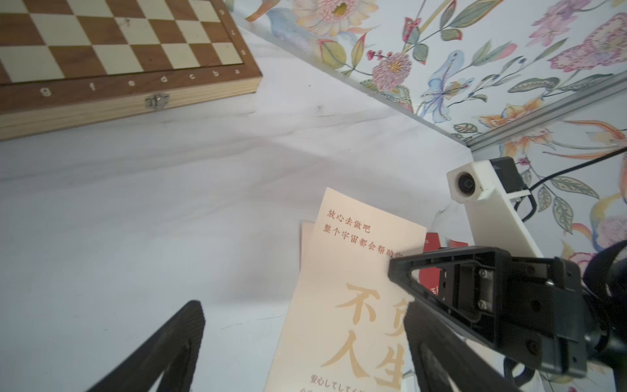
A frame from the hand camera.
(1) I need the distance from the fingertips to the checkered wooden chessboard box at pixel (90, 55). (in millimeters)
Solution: 244 mm.
